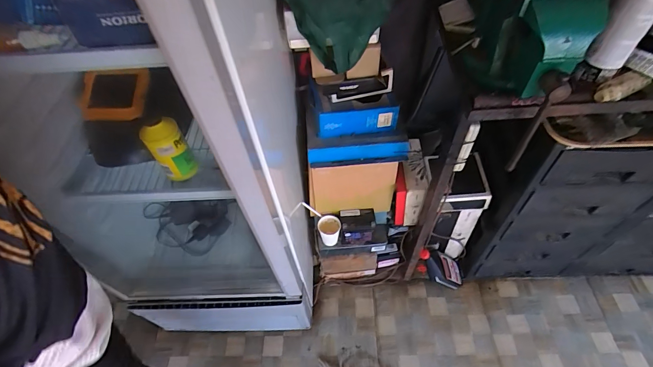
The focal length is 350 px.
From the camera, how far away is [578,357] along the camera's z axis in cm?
112.6

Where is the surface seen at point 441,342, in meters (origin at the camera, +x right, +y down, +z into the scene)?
(0.390, 0.538, 1.175)

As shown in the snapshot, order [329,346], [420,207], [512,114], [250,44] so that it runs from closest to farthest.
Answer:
[512,114], [250,44], [420,207], [329,346]

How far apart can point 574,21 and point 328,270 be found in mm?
982

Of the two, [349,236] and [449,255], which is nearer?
[349,236]

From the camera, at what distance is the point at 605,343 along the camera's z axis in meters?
1.143

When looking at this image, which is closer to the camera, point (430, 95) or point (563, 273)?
point (430, 95)

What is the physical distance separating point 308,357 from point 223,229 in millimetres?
520

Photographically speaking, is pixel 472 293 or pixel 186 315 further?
pixel 472 293

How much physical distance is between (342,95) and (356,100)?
0.141 feet

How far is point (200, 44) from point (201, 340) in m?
1.146

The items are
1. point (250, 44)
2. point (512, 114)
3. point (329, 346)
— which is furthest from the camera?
point (329, 346)

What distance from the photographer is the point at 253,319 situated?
3.611 ft

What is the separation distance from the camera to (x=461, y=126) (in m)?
0.669

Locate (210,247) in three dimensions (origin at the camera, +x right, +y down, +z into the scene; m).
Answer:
(-0.364, 0.200, 1.092)

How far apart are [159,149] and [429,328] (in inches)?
40.74

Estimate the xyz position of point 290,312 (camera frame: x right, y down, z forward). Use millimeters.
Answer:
(-108, 392, 1054)

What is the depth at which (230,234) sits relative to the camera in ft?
3.621

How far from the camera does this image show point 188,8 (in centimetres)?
33.6

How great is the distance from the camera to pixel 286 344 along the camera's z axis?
3.924 ft

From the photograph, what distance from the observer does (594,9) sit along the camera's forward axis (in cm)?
47.3

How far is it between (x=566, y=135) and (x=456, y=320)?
749 millimetres

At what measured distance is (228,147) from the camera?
502 mm
